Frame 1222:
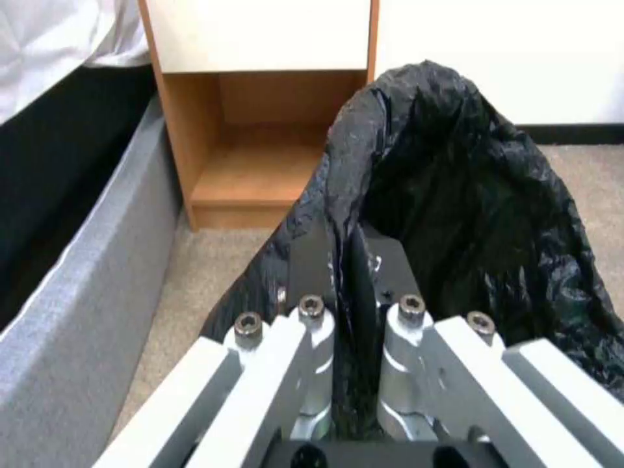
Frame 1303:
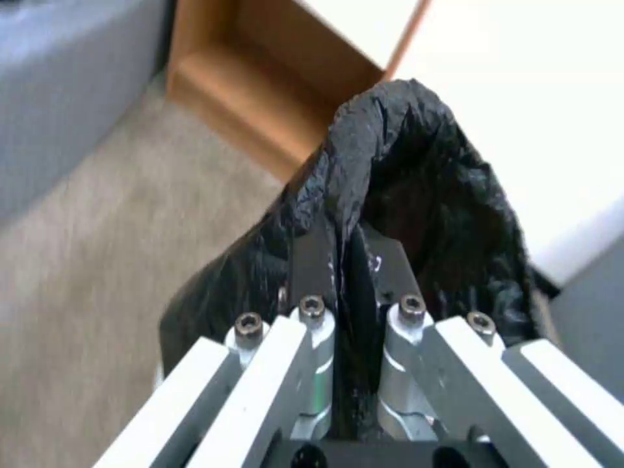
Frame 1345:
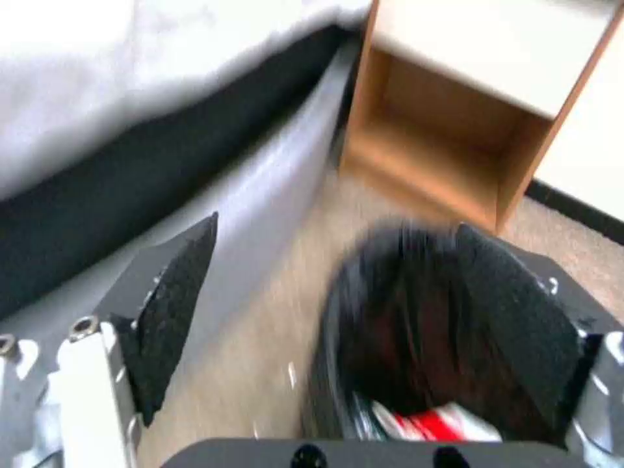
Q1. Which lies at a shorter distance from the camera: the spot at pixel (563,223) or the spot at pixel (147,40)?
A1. Pretty sure it's the spot at pixel (147,40).

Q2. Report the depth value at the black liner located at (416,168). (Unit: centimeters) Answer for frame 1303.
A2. 19.0 cm or so.

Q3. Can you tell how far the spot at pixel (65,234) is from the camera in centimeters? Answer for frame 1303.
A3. I'd estimate 44.3 cm.

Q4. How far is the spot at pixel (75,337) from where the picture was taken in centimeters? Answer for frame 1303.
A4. Depth: 38.7 cm.

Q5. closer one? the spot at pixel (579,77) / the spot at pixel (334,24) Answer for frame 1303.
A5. The spot at pixel (334,24), it seems.

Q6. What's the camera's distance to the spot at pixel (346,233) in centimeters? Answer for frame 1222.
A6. Roughly 12.3 cm from the viewpoint.

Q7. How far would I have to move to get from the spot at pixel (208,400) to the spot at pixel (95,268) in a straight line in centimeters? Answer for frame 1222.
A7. Approximately 44.2 cm.

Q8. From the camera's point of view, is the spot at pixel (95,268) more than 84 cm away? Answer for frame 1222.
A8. no

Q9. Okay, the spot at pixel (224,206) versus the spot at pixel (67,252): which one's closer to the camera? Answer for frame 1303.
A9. The spot at pixel (67,252) is closer.

